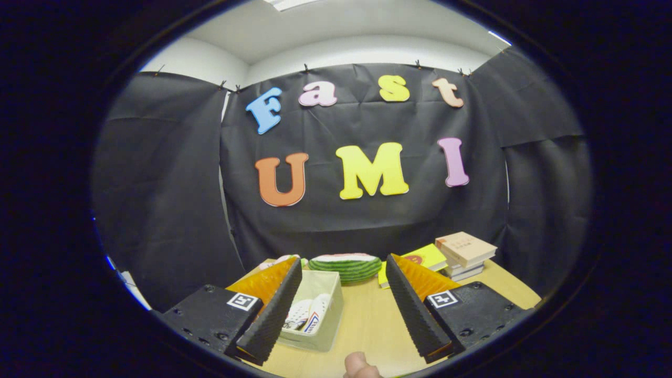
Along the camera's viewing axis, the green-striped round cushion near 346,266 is 22.4 inches out.
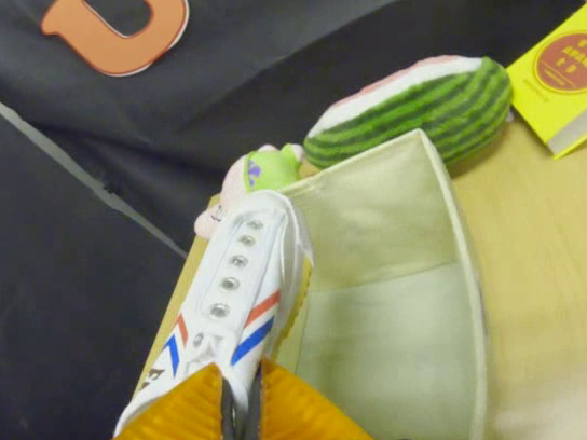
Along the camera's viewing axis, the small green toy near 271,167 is 18.7 inches out.
